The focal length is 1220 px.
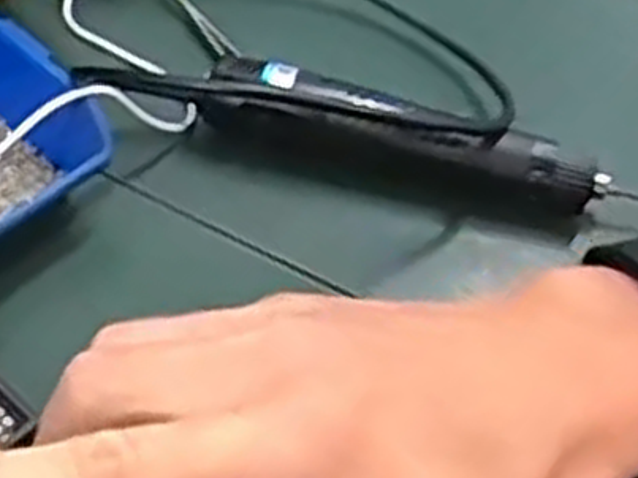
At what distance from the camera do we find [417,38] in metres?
0.690

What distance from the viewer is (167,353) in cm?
30.3

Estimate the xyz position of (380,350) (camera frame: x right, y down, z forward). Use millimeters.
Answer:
(15, 27, 298)

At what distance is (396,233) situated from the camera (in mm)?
615

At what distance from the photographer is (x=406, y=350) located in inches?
11.87

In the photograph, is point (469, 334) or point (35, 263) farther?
point (35, 263)

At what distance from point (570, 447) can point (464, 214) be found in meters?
0.319

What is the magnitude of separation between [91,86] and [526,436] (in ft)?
1.066

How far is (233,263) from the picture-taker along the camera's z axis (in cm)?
58.5

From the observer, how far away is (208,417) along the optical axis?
0.276m

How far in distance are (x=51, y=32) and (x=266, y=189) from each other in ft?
0.520

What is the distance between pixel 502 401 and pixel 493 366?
0.010 meters

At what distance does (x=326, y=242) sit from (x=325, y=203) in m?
0.026

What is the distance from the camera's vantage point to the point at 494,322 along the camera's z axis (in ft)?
1.060

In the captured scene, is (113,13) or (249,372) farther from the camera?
(113,13)

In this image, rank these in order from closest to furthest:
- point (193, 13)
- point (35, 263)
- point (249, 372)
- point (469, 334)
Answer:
point (249, 372) → point (469, 334) → point (35, 263) → point (193, 13)

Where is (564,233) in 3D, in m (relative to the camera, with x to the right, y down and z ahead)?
(0.124, -0.003, 0.624)

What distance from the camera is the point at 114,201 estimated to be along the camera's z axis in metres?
0.604

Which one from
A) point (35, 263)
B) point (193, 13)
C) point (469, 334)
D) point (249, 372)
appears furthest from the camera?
point (193, 13)

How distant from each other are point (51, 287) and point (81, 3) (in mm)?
198

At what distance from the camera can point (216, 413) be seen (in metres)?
0.277

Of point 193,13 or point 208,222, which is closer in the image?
point 208,222

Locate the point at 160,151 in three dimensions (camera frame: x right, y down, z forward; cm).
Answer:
(-8.2, -4.5, 62.7)
